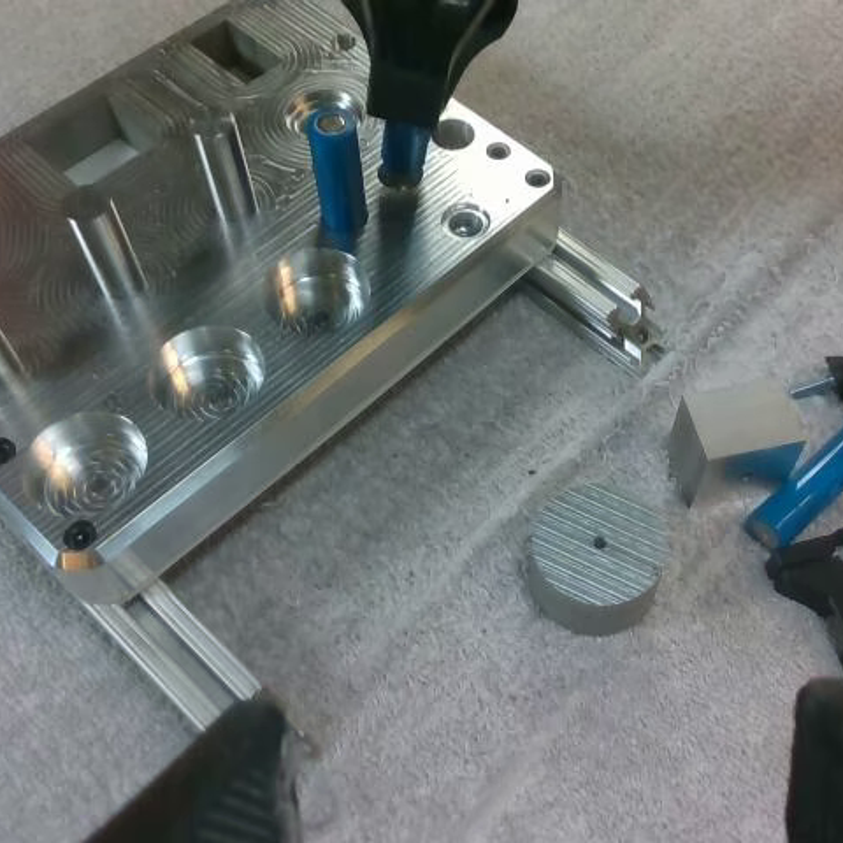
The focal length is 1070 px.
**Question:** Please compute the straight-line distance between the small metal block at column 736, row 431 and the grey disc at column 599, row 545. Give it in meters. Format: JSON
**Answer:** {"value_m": 0.068}

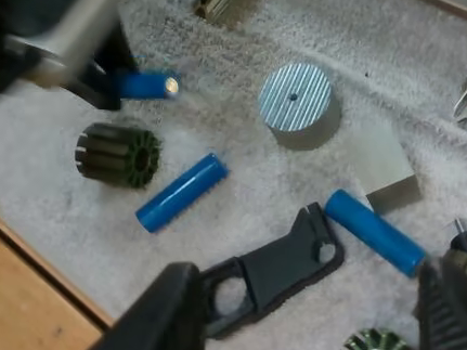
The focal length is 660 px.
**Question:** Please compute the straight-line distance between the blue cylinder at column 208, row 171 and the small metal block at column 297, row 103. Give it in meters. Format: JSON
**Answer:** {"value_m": 0.074}

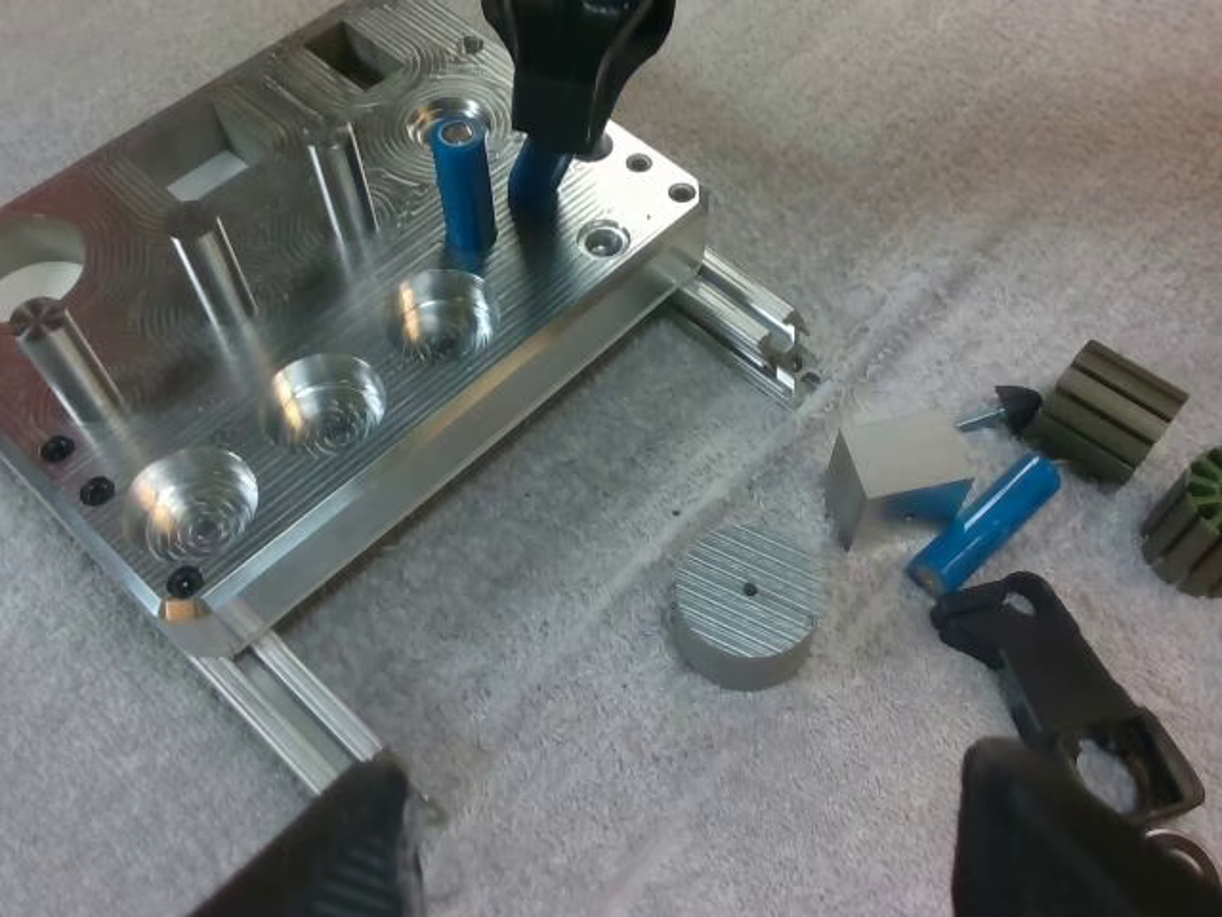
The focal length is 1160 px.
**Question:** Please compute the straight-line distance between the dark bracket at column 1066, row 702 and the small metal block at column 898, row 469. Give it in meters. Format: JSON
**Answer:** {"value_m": 0.093}

